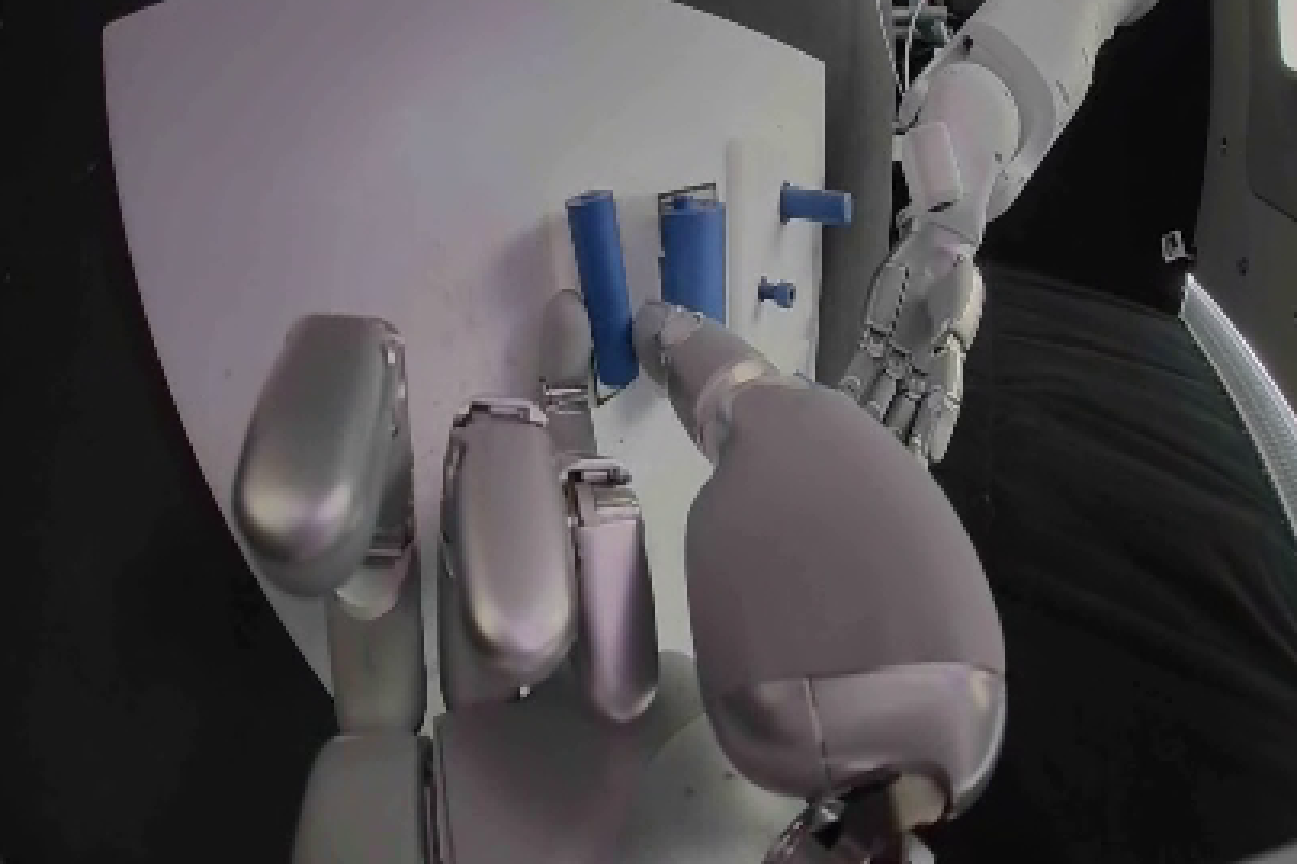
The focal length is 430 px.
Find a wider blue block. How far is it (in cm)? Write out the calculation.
Pixel: (691, 242)
Edges: (662, 258), (723, 258)
Apparent size = 723 − 662 = 61 px
Real size ≈ 2.4 cm
Distance = focal length × real size ÷ apparent size = 430 × 2.4 ÷ 61 = 16.9 cm
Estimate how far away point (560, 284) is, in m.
0.15
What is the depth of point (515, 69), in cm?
12.0
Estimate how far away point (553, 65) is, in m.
0.13
